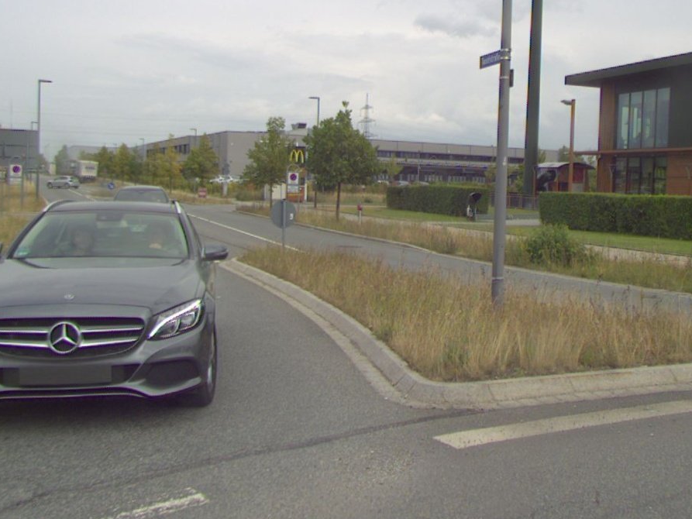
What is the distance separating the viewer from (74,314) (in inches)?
192

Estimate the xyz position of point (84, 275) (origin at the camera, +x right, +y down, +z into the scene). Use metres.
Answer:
(-1.77, 0.10, 5.36)

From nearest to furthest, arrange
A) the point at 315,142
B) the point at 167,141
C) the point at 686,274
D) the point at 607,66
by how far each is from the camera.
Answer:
the point at 686,274, the point at 315,142, the point at 607,66, the point at 167,141

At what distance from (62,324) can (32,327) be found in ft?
0.64

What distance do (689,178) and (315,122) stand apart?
25079mm

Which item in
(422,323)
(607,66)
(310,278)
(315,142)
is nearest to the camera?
(422,323)

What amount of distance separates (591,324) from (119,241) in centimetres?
489

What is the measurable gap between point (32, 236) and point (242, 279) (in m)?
6.94

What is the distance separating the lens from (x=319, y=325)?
29.7 feet

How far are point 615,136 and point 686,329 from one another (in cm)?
4717

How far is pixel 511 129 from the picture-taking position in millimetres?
8907

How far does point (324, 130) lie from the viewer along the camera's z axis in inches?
1294

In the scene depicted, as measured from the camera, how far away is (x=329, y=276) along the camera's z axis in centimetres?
1170

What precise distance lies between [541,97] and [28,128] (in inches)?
1399

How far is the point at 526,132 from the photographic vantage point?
55.1 m

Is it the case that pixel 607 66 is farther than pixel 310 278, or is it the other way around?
pixel 607 66

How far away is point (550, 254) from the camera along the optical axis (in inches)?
720

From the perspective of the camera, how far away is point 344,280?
1142 centimetres

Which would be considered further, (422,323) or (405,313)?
(405,313)

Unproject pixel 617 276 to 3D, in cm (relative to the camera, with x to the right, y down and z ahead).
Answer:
(573, 33, 1604)

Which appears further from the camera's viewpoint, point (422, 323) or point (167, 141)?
point (167, 141)

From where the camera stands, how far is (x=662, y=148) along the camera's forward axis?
1842 inches

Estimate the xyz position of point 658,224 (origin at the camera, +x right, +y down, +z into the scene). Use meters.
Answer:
(11.57, -1.25, 27.89)
